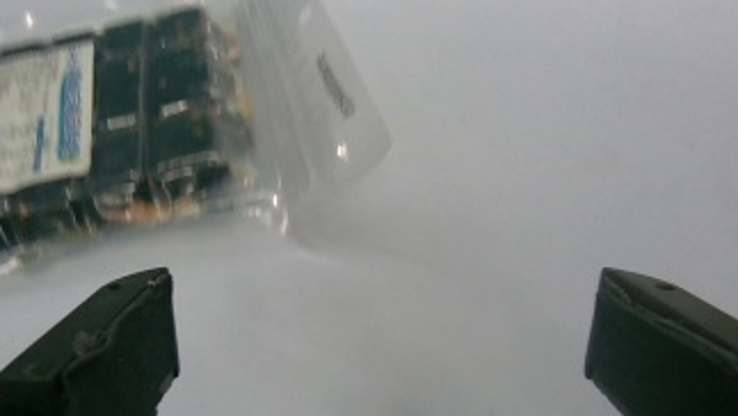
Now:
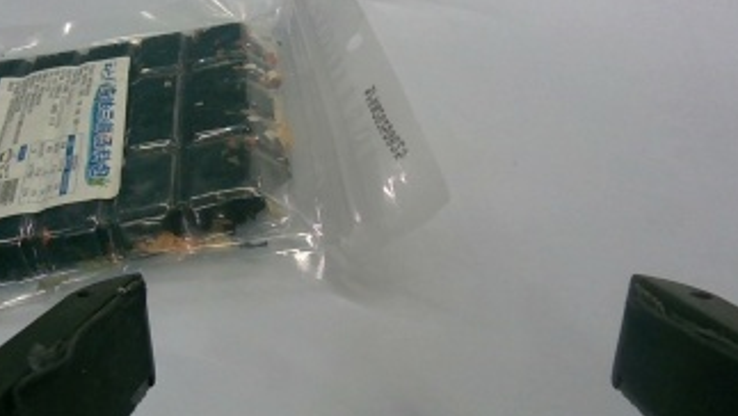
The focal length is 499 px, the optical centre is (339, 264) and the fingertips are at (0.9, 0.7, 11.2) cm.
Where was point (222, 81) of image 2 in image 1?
[184, 62]
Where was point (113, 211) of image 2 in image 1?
[85, 185]
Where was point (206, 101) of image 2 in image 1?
[169, 81]
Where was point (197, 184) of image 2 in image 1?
[164, 156]
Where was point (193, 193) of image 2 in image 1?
[160, 165]
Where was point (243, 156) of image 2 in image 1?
[206, 128]
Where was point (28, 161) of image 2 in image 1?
[0, 144]
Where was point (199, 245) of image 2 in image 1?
[169, 212]
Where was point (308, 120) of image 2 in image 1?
[267, 92]
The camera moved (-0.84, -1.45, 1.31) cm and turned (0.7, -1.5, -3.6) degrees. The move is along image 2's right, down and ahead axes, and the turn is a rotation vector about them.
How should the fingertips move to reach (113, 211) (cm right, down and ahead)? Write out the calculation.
In image 1: (85, 185)
Lens distortion: small
Without the rotation = (85, 185) rotated by (-0.7, 1.5, 3.6) degrees = (107, 177)
Disparity in y = 177 − 211 = -34 px
Pixels from centre = 177 − 264 = -87 px
Depth = (focal length × move down − pixels from centre × move ahead) ÷ disparity = (499 × (-1.45) − (-87) × 1.31) ÷ (-34) = (-723.55 − (-113.97)) ÷ (-34) = -609.58 ÷ (-34) = 17.9 cm
Right of the camera = (x − centre x) × depth ÷ focal length = (113 − 339) × 17.9 ÷ 499 = -8.1 cm
Down from the camera = (y − centre y) × depth ÷ focal length = (211 − 264) × 17.9 ÷ 499 = -1.9 cm
From the fingertips = (right, down, depth) − fingertips = (-8.1, -1.9, 17.9) − (0.9, 0.7, 11.2) = (-9.0, -2.6, 6.7) cm
Is that point where the fingertips would close? no
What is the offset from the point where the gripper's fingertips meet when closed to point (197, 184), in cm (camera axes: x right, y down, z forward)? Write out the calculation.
In image 1: (164, 156)
Lens distortion: small
Without the rotation = (164, 156) rotated by (-0.7, 1.5, 3.6) degrees = (186, 153)
Disparity in y = 153 − 184 = -31 px
Pixels from centre = 153 − 264 = -111 px
Depth = (focal length × move down − pixels from centre × move ahead) ÷ disparity = (499 × (-1.45) − (-111) × 1.31) ÷ (-31) = (-723.55 − (-145.41)) ÷ (-31) = -578.14 ÷ (-31) = 18.6 cm
Right of the camera = (x − centre x) × depth ÷ focal length = (197 − 339) × 18.6 ÷ 499 = -5.3 cm
Down from the camera = (y − centre y) × depth ÷ focal length = (184 − 264) × 18.6 ÷ 499 = -3.0 cm
From the fingertips = (right, down, depth) − fingertips = (-5.3, -3.0, 18.6) − (0.9, 0.7, 11.2) = (-6.2, -3.7, 7.4) cm
Is that point where the fingertips would close? no
